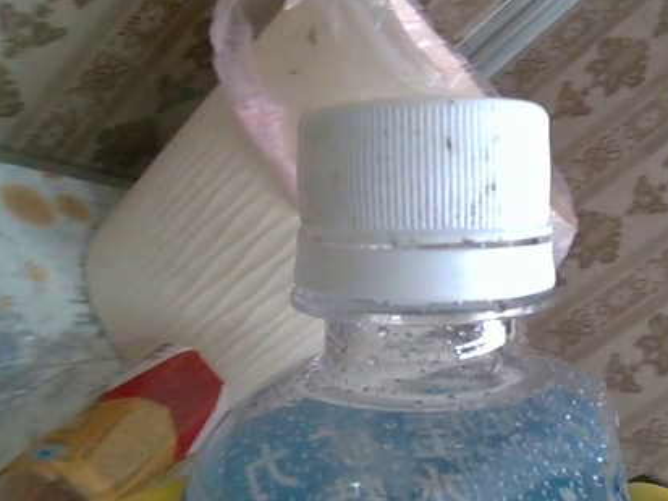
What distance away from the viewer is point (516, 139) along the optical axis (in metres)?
0.079

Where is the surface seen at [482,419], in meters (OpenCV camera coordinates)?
(0.018, 0.020, 0.073)

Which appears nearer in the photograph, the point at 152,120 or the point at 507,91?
the point at 152,120

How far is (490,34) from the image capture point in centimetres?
73.0

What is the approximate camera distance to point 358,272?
8.0 centimetres

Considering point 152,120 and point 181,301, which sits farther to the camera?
point 152,120

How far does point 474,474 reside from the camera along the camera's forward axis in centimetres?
6.6

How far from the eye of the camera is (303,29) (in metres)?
0.355

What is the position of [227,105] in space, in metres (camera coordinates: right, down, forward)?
(-0.068, -0.093, 0.422)

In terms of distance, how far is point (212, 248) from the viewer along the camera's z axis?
41.9cm

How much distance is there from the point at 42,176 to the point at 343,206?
1.686ft

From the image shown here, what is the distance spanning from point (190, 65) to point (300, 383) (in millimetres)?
537

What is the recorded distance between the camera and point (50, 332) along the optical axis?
438 mm

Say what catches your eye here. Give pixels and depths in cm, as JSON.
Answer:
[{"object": "blue-labelled bottle", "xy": [408, 451], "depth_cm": 6.8}]

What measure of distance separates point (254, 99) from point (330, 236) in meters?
0.307

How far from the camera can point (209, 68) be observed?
0.590 metres

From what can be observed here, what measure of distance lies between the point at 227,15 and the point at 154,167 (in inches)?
5.22

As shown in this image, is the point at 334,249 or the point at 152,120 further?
the point at 152,120
